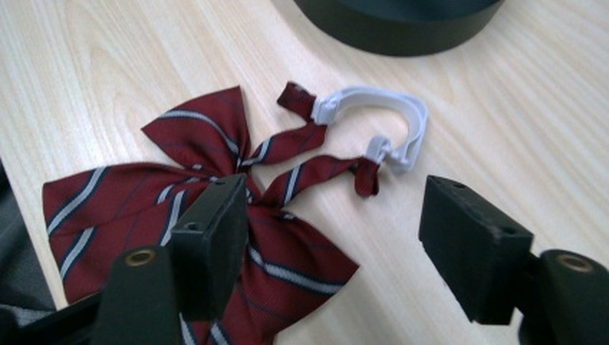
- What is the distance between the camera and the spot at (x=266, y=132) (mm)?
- 178 millimetres
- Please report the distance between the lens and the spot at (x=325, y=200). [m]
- 0.167 metres
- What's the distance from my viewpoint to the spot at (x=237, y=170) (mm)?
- 158 millimetres
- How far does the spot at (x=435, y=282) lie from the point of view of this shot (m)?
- 0.155 metres
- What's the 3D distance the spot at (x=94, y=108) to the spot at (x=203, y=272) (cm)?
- 16.2 centimetres
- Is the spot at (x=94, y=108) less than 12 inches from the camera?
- Yes
